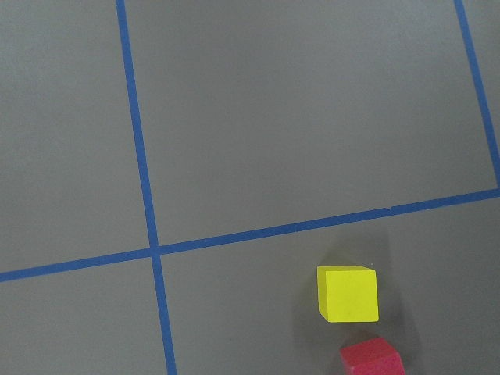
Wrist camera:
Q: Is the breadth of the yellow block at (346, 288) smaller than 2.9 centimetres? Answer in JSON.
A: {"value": false}
